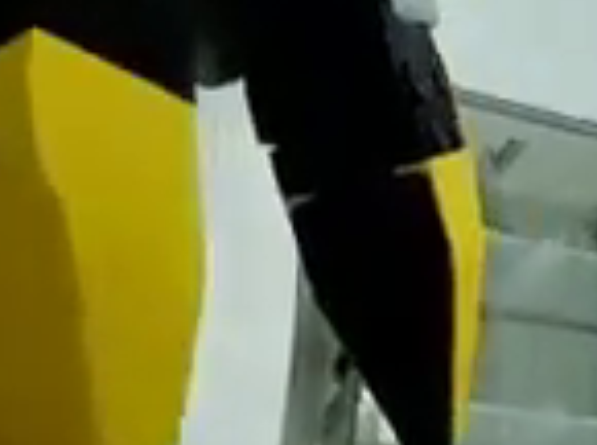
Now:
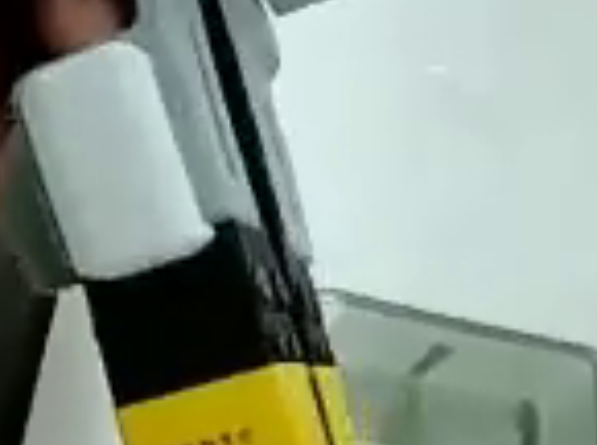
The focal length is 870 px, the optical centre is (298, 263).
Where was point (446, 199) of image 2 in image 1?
[503, 18]
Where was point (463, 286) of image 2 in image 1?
[526, 99]
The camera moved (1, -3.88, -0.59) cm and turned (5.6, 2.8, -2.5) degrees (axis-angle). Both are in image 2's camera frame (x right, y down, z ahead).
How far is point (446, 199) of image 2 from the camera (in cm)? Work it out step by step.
Same point in image 1: (503, 18)
Lens distortion: too large to triangulate
Estimated depth ≈ 38.1 cm
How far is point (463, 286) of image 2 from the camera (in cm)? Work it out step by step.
Same point in image 1: (526, 99)
Lens distortion: too large to triangulate
Estimated depth ≈ 36.1 cm
